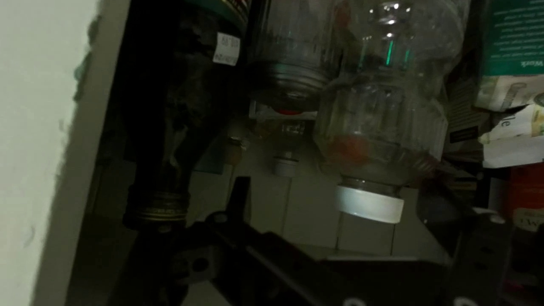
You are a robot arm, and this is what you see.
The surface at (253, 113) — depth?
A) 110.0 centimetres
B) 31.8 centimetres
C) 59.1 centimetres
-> B
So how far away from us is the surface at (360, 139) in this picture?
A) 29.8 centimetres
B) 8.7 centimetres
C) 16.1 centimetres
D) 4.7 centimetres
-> C
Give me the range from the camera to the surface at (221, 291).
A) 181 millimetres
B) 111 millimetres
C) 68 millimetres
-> B
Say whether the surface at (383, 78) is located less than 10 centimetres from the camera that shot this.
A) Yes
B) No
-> B
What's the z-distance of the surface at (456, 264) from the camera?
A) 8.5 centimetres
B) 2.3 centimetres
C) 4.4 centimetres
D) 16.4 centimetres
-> A
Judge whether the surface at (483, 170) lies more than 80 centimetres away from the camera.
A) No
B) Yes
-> A
